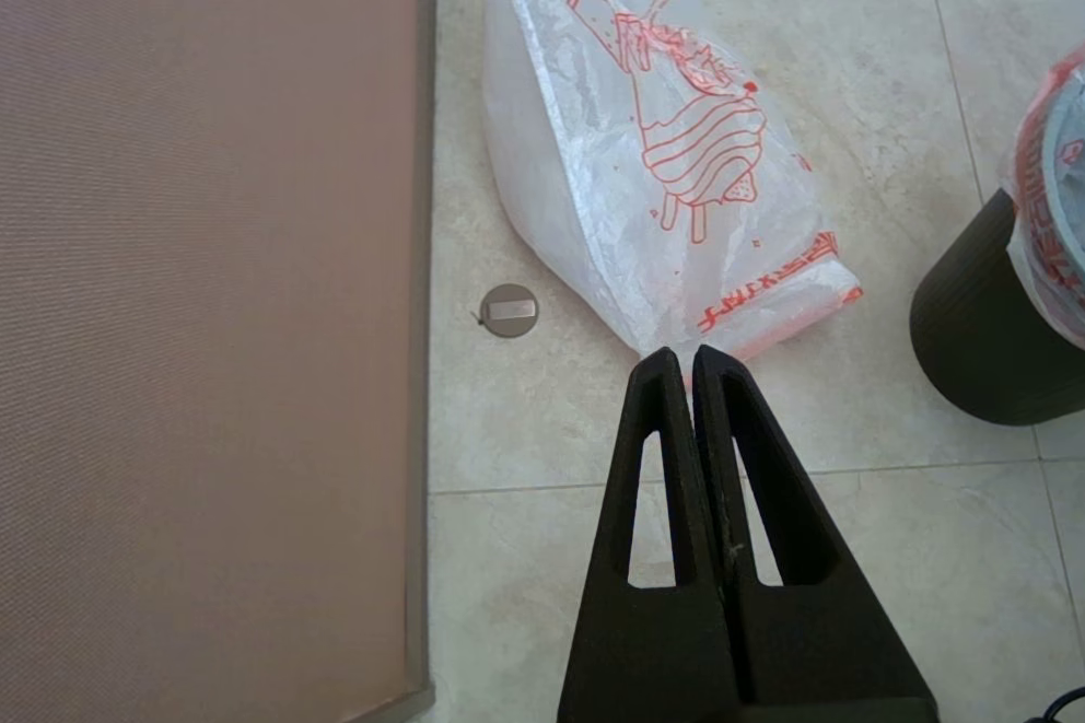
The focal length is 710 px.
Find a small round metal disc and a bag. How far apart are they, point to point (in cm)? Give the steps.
Small round metal disc: at (509, 315), depth ≈ 72.5 cm
Bag: at (650, 165), depth ≈ 67.3 cm
Difference in the image plane ≈ 19.7 cm
Depth difference = 72.5 - 67.3 = 5.2 cm
Total distance = √(difference in the image plane² + depth difference²) = √(19.7² + 5.2²) = 20.4 cm
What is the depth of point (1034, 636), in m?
0.664
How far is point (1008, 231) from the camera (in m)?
0.516
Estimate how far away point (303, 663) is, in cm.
41.8
